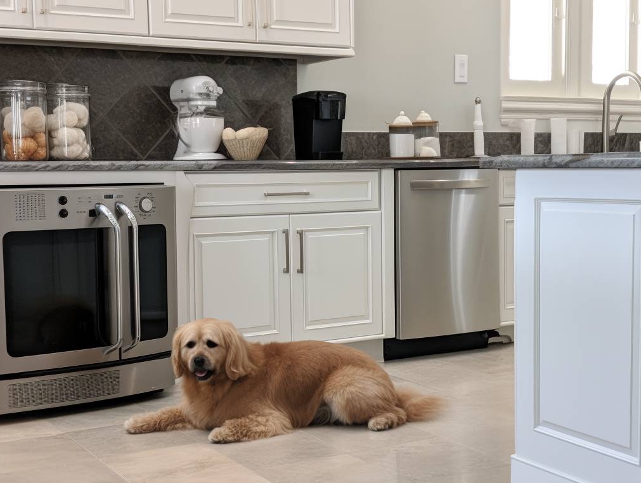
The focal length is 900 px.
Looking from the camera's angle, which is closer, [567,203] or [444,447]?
[567,203]

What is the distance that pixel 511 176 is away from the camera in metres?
4.08

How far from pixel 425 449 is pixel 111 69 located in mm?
2124

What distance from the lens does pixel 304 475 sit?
233 cm

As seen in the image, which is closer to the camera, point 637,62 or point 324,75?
point 324,75

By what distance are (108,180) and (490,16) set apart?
2.45 metres

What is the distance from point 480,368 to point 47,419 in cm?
171

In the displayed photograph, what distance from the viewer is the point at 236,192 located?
3.43 m

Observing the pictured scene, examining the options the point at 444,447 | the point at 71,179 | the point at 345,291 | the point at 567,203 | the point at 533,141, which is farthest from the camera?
the point at 533,141

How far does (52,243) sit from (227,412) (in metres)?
0.82

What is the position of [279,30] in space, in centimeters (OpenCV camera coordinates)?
(-17, -89, 376)

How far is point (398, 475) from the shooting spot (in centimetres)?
231

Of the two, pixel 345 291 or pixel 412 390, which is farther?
pixel 345 291

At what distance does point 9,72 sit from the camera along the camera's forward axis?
352cm

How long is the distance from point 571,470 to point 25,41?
2589 millimetres

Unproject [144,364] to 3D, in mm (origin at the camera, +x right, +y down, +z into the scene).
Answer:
(-617, 431, 3155)

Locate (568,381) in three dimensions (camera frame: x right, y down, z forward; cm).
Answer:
(56, 32, 202)

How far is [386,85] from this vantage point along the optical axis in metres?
4.40

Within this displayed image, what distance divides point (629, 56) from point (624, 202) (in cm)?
360

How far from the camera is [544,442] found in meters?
2.10

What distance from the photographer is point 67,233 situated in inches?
117

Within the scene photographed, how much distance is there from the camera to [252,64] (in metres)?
4.05

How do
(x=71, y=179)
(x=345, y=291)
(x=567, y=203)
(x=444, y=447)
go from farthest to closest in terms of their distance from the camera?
(x=345, y=291) → (x=71, y=179) → (x=444, y=447) → (x=567, y=203)
